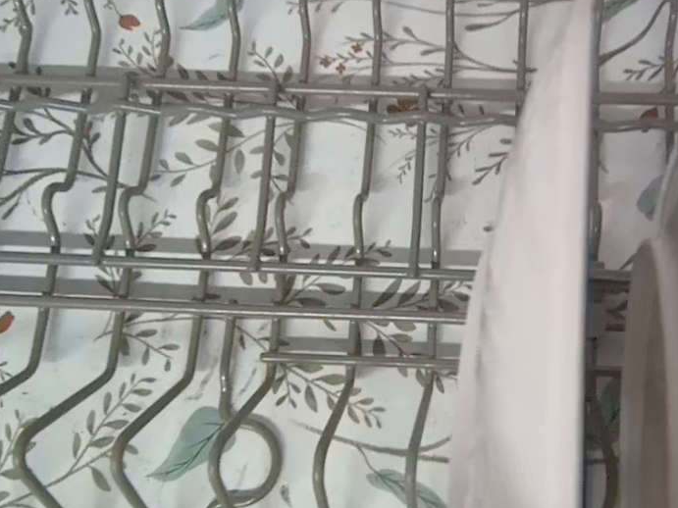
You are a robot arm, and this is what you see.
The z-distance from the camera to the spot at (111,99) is 29.4 centimeters.
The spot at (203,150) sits 28.0 centimeters from the camera.
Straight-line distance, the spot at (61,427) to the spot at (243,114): 12.7 centimeters.
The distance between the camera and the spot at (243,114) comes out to 27.0 centimeters.
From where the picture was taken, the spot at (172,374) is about 25.7 centimeters away.
